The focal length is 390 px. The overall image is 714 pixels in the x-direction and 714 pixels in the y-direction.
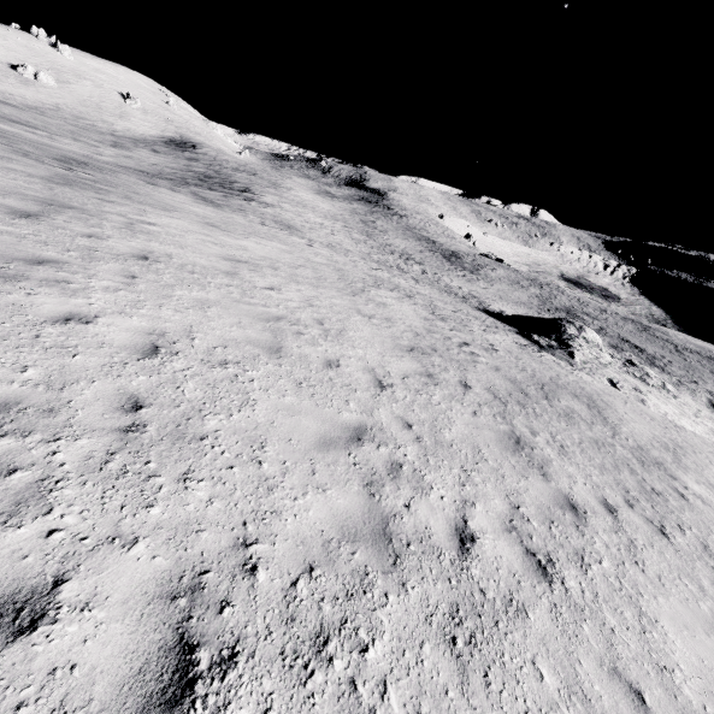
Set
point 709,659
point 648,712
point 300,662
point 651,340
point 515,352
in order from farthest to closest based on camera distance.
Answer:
point 651,340
point 515,352
point 709,659
point 648,712
point 300,662

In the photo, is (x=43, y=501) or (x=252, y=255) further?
(x=252, y=255)

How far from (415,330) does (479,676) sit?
437 inches

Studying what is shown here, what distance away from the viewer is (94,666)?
7.60 feet

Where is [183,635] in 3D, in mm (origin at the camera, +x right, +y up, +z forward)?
(-1166, -1875, 2636)

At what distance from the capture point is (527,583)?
4438 millimetres

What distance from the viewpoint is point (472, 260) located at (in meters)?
74.0

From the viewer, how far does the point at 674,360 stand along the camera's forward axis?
4074 centimetres

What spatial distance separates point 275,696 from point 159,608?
0.98m

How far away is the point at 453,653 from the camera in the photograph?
3.31 meters

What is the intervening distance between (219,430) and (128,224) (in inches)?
333

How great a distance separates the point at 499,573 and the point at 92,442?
14.8ft

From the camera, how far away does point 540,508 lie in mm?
6042

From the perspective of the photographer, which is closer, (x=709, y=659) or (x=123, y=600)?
(x=123, y=600)

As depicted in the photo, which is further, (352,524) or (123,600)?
(352,524)

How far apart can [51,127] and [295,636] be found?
214 feet

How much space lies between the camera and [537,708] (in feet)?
10.4

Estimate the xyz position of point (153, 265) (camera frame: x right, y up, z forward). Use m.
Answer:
(-4.40, 1.99, 8.43)

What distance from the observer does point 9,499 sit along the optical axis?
2.95m

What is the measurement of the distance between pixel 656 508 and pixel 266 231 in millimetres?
19402

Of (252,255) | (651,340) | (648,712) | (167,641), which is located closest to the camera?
(167,641)

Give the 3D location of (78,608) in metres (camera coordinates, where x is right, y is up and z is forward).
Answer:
(-1.79, -1.62, 2.53)

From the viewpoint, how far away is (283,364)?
6.86 meters
